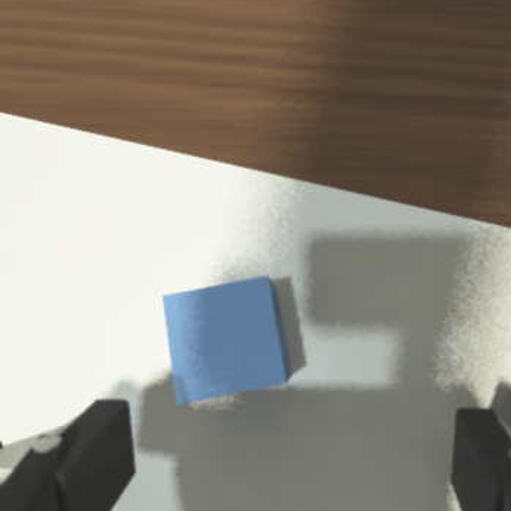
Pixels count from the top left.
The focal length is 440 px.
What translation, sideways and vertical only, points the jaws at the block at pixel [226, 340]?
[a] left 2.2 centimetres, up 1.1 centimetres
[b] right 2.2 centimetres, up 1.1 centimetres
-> [a] left 2.2 centimetres, up 1.1 centimetres
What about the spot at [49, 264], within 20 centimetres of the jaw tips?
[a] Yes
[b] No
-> [a] Yes
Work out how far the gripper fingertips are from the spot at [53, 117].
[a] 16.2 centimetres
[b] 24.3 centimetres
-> [a] 16.2 centimetres
